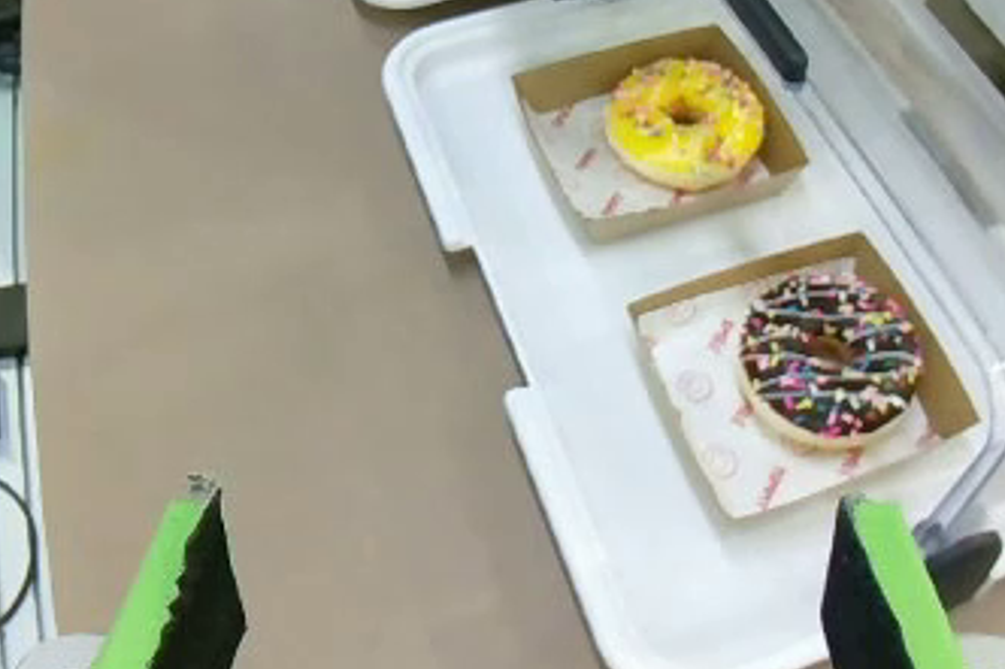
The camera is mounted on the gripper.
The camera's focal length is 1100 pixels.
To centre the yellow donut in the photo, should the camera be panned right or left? right
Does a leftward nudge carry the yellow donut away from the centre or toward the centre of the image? toward the centre
